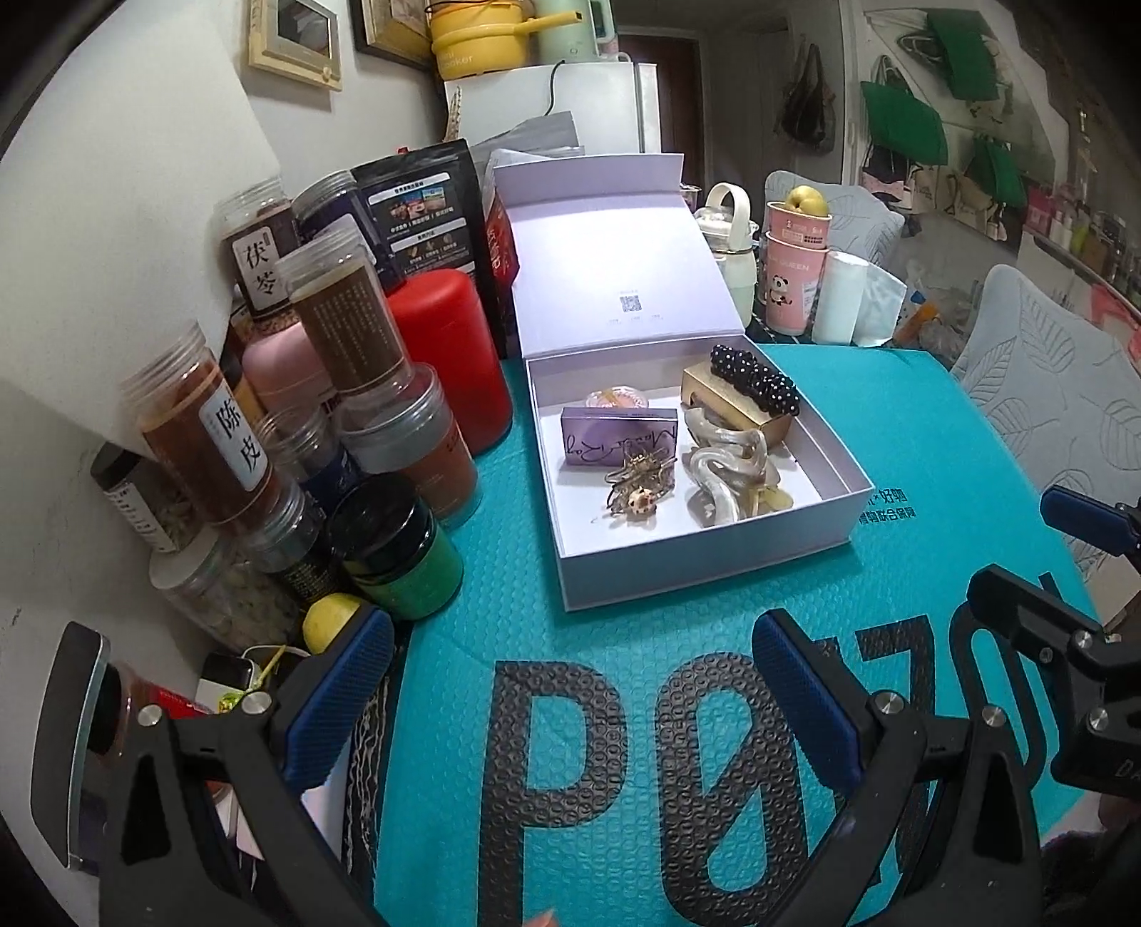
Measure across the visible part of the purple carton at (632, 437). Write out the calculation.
True size ~ 8.8 cm
Opposite edges: (563, 436), (677, 439)
Size in pixels = sqrt((677 - 563)**2 + (439 - 436)**2) = 114 px
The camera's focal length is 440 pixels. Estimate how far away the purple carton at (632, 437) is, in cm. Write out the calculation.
Depth = focal length * true size / size in pixels = 440 * 8.8 / 114 = 34.0 cm
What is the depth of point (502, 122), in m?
0.760
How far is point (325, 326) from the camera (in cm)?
22.5
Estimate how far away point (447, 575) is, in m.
0.277
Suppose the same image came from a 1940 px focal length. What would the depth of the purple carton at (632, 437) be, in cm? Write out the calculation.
Depth = focal length * true size / size in pixels = 1940 * 8.8 / 114 = 149.8 cm
